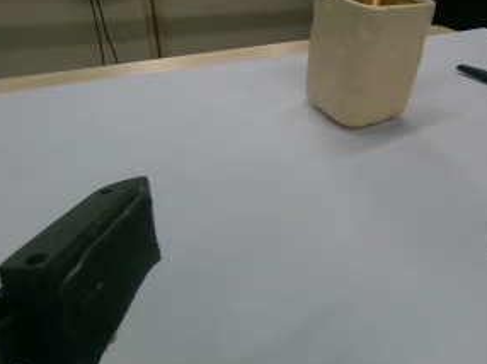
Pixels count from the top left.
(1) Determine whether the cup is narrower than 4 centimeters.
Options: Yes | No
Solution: No
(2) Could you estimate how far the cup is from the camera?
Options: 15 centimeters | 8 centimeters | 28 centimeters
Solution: 28 centimeters
